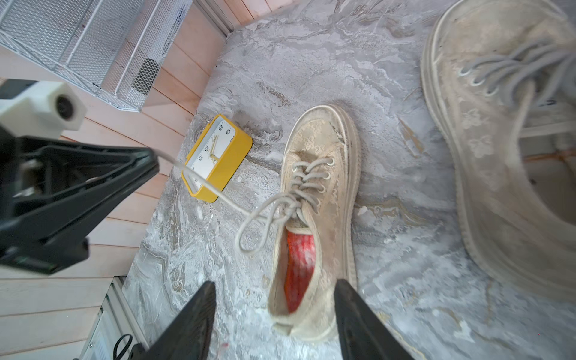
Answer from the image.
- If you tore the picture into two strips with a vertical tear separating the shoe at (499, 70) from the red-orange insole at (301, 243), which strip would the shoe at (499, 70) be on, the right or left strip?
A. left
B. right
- B
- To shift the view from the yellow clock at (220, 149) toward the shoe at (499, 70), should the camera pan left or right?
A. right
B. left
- A
